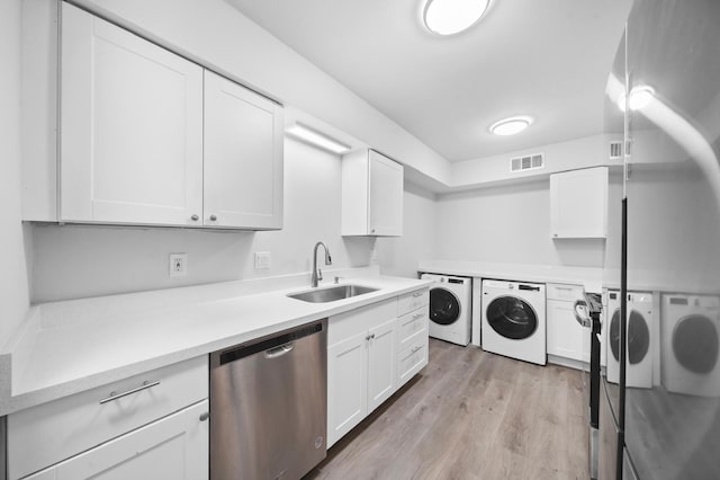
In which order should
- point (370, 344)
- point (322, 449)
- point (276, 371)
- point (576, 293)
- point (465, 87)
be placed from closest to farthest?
point (276, 371)
point (322, 449)
point (370, 344)
point (465, 87)
point (576, 293)

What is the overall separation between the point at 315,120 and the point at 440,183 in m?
2.27

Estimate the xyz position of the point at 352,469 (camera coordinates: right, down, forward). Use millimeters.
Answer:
(-41, 1288, 1450)

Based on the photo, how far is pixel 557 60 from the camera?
1767 mm

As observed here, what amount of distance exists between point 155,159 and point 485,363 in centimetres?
323

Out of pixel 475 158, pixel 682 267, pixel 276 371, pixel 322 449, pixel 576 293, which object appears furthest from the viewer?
pixel 475 158

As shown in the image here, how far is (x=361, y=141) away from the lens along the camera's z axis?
89.3 inches

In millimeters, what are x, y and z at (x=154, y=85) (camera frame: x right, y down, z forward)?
(-886, -667, 1112)

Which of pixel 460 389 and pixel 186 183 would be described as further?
pixel 460 389

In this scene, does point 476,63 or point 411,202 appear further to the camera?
point 411,202

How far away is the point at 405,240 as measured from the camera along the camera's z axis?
357cm

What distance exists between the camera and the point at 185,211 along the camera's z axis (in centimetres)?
120

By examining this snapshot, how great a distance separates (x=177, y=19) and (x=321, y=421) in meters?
2.10

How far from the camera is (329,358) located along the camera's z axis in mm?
1444

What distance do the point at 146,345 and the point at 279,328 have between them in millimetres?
473

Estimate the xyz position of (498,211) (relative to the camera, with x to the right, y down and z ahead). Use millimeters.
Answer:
(2069, -427, 3838)

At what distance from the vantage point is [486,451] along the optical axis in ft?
5.24

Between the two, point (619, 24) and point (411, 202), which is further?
point (411, 202)

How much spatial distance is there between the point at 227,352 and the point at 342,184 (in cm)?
180

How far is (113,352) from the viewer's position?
863 millimetres

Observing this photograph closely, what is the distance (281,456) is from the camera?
47.1 inches

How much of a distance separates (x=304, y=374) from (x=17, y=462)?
2.89 feet

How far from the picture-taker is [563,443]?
5.44 ft
